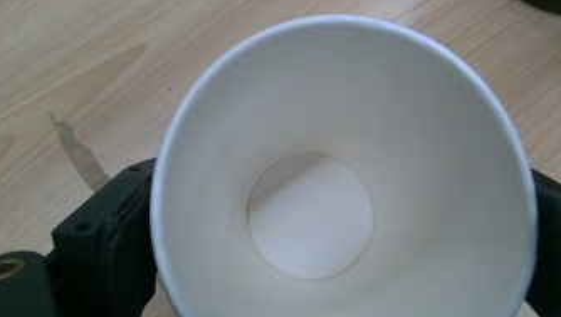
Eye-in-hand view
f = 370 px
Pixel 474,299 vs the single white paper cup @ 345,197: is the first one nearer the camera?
Yes.
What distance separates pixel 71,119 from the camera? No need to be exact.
7 in.
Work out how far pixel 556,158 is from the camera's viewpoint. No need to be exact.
7 in.
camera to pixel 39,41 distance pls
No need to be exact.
7 in.
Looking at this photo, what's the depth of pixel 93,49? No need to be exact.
7 in.
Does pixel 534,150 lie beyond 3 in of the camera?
Yes.
